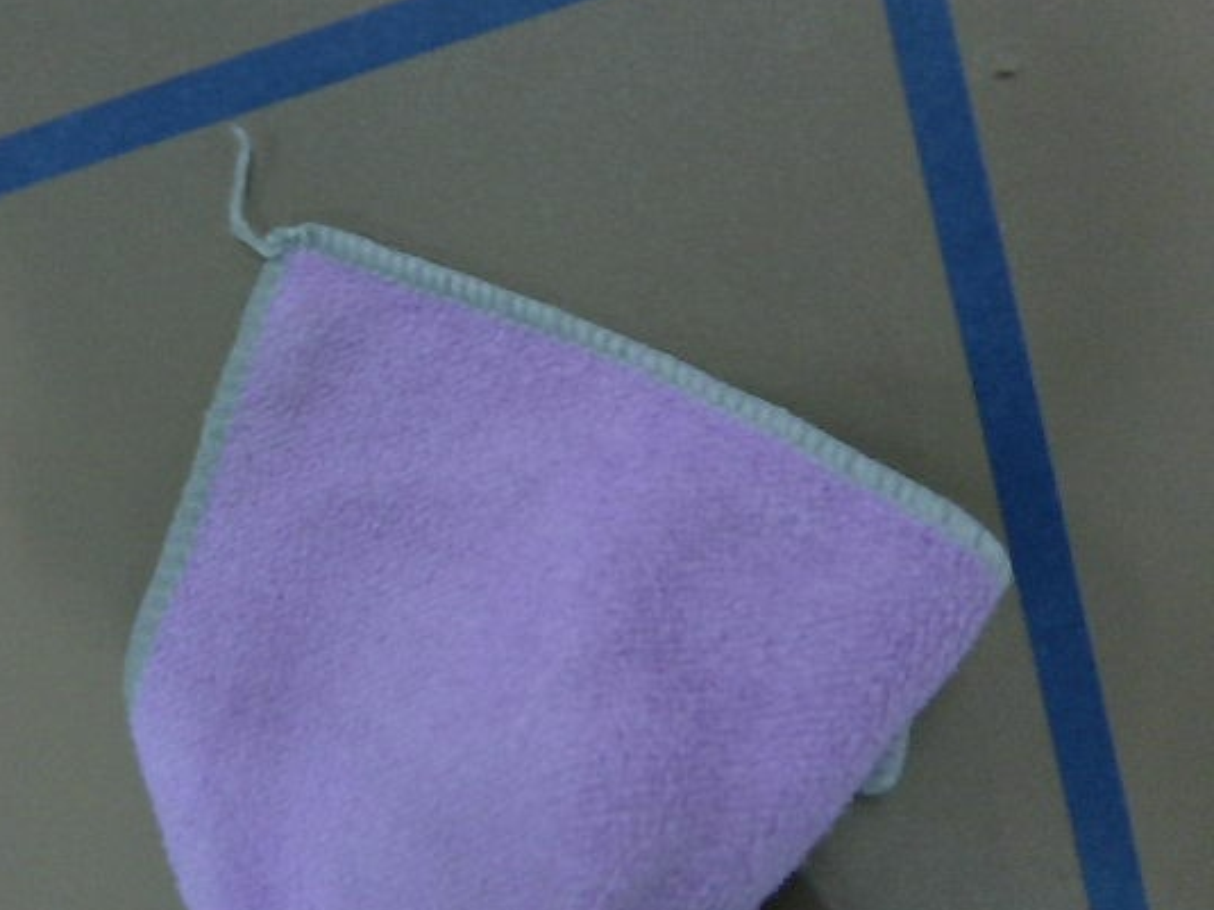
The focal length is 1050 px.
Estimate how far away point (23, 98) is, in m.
0.20
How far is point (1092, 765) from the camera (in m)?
0.19
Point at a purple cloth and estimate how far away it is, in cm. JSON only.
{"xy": [529, 641], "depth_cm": 18.9}
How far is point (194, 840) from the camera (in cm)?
20.6
